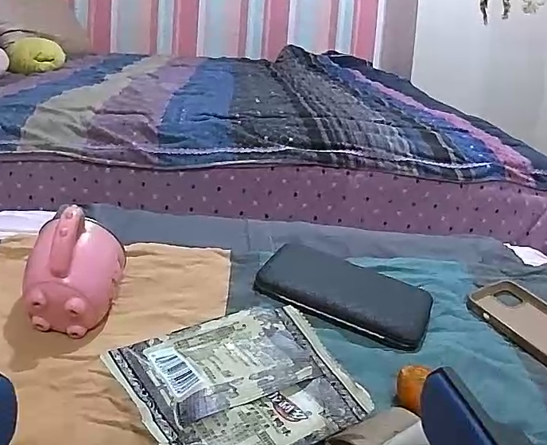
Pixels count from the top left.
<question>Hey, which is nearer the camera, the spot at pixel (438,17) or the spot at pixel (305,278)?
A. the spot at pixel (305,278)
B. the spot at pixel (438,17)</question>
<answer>A</answer>
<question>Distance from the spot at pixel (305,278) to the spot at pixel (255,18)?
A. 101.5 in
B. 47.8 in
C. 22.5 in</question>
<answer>A</answer>
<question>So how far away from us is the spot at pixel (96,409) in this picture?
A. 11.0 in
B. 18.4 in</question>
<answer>A</answer>
